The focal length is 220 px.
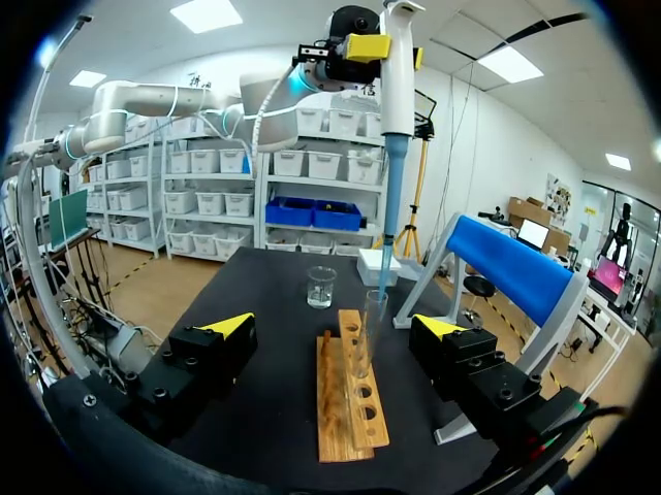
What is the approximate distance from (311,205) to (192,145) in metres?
1.665

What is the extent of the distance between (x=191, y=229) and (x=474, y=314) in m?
3.152

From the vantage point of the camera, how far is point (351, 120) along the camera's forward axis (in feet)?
5.551

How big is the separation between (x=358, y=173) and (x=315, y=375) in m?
1.732

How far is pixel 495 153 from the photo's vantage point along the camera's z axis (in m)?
2.261

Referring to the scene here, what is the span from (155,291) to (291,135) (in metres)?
1.982

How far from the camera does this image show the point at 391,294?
1.911 ft

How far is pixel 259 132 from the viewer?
1.128 ft

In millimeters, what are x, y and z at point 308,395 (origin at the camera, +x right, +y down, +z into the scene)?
(-41, 235, 270)

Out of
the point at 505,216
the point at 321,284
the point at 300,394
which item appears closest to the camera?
the point at 300,394

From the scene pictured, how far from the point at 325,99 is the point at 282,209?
1.348 metres

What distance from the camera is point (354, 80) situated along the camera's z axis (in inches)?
8.15

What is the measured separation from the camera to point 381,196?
7.594ft

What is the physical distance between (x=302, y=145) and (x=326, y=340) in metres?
2.136

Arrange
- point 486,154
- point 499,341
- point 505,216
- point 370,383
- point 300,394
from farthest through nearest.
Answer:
point 505,216
point 486,154
point 499,341
point 300,394
point 370,383

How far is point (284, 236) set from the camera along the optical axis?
2.295m

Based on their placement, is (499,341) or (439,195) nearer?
(499,341)

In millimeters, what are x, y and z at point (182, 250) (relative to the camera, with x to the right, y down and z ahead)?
(-1665, 93, 1955)

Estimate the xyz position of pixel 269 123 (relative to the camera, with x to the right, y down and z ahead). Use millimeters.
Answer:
(-119, -213, 339)

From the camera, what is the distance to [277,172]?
1.823m

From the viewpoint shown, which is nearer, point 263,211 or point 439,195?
point 263,211

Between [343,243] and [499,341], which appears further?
[343,243]

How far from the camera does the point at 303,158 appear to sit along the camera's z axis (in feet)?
6.115
